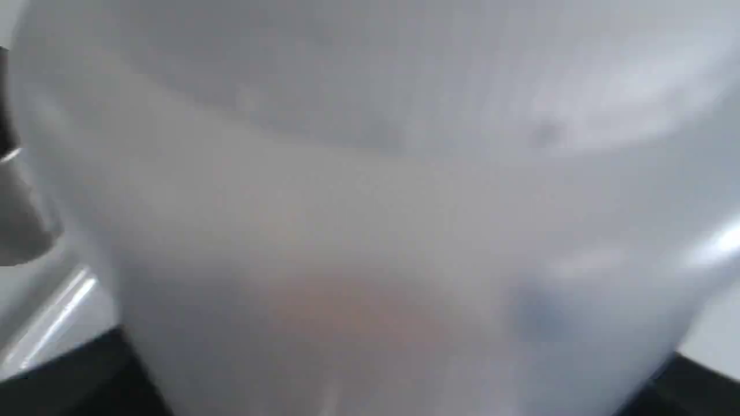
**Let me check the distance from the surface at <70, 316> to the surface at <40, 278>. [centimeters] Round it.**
3cm

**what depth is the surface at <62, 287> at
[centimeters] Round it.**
33cm

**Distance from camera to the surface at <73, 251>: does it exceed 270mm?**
Yes

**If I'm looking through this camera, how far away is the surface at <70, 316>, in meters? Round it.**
0.33m

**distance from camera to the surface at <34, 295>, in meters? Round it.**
0.33m

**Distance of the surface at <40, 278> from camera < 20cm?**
No

